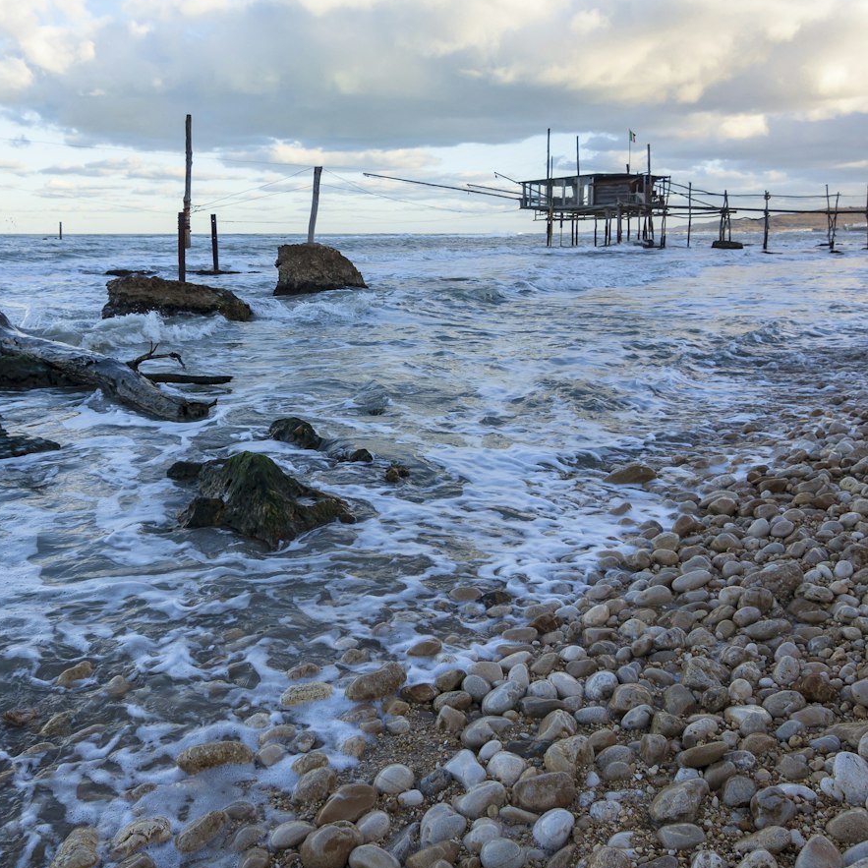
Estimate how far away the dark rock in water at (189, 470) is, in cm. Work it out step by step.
Edge pixels: (167, 476), (206, 462)
Actual size ≈ 32.8 cm
Apparent size = sqrt((206 - 167)^2 + (476 - 462)^2) = 41 px
Focal length ≈ 770 px
Depth = focal length * actual size / apparent size = 770 * 32.8 / 41 = 616.0 cm
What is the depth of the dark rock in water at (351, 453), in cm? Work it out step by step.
Edge pixels: (328, 453), (372, 454)
Actual size ≈ 36.7 cm
Apparent size = sqrt((372 - 328)^2 + (454 - 453)^2) = 44 px
Depth = focal length * actual size / apparent size = 770 * 36.7 / 44 = 642.3 cm
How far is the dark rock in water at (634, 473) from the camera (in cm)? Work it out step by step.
Edge pixels: (605, 478), (656, 476)
Actual size ≈ 38.9 cm
Apparent size = sqrt((656 - 605)^2 + (478 - 476)^2) = 51 px
Depth = focal length * actual size / apparent size = 770 * 38.9 / 51 = 587.3 cm
